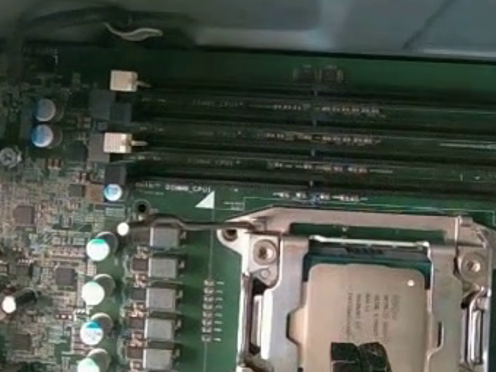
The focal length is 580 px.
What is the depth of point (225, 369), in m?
0.20
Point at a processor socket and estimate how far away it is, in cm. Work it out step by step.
Position in the image: (412, 292)
Endpoints: (240, 310), (489, 325)
Size in pixels = sqrt((489 - 240)^2 + (325 - 310)^2) = 249 px
Real size ≈ 8.2 cm
Depth = focal length * real size / size in pixels = 580 * 8.2 / 249 = 19.1 cm
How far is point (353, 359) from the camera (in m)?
0.14
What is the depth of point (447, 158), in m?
0.20
